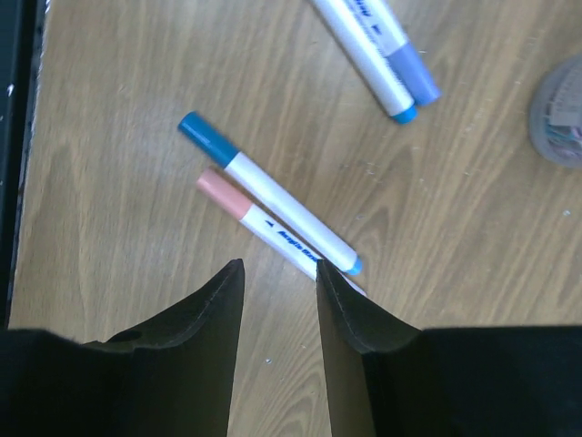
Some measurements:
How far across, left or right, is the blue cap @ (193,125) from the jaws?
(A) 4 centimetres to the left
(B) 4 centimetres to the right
A
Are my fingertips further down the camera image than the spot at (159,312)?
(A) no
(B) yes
A
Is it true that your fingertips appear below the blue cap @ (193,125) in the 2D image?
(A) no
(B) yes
B
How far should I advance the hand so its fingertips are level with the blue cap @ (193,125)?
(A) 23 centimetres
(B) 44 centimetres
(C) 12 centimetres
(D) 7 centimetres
D
